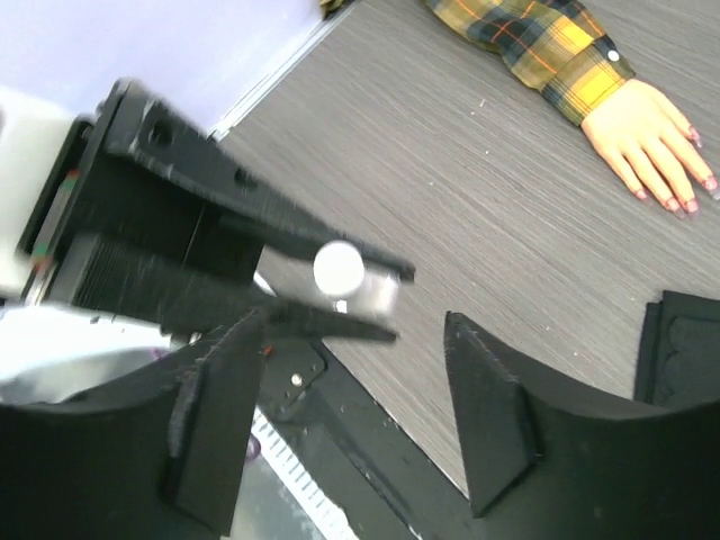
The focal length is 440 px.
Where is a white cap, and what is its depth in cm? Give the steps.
Location: (339, 269)
Edges: (333, 242), (344, 296)
Size in the image = √((344 - 333)² + (296 - 242)²) = 55 px
Actual size ≈ 1.8 cm
Distance from the camera = focal length · actual size / size in the image = 440 · 1.8 / 55 = 14.4 cm
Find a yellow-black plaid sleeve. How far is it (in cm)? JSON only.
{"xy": [554, 45], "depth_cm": 47.0}
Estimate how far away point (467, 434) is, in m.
0.114
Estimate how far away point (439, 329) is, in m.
0.462
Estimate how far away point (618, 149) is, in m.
0.448
